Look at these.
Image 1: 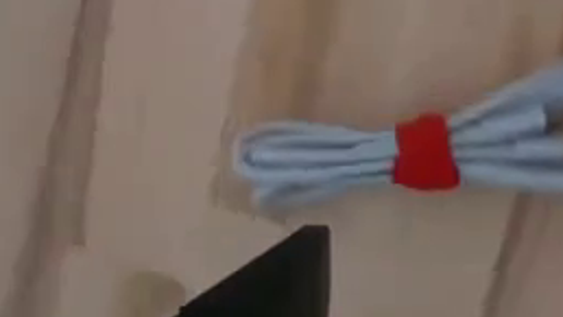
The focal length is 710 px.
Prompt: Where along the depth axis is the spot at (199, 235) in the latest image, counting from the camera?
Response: 23.9 centimetres

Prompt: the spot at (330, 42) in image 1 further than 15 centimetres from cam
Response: yes

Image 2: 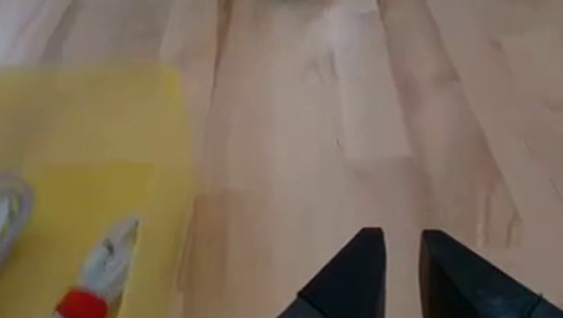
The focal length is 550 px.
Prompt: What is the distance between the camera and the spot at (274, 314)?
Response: 27.6 centimetres

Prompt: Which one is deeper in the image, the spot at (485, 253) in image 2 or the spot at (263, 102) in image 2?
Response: the spot at (263, 102) in image 2

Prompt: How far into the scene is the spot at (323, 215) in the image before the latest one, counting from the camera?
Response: 22.6 centimetres

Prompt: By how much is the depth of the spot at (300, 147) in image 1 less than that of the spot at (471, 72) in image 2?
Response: 20.2 centimetres

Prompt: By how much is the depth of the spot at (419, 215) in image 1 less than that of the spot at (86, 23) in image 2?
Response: 28.7 centimetres

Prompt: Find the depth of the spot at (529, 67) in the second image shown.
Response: 42.2 centimetres

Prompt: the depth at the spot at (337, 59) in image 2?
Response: 44.4 centimetres

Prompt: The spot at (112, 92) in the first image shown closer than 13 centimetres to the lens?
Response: no

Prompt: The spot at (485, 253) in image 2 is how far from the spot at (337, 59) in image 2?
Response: 21.3 centimetres

